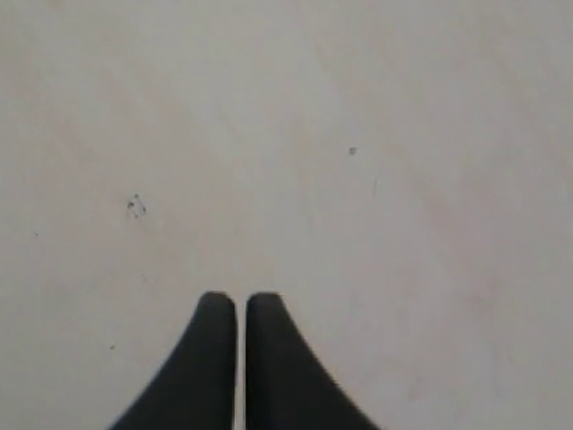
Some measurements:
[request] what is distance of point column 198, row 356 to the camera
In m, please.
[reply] The camera is 0.093 m from point column 198, row 356.
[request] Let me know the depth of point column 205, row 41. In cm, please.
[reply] Maybe 35.7 cm.
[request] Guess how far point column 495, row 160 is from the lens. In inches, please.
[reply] 16.2 in from the camera.
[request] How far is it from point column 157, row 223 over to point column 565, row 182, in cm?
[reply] My estimate is 25.1 cm.
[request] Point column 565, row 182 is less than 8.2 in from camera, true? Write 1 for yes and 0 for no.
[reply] 0
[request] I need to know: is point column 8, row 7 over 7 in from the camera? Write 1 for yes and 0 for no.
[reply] 1
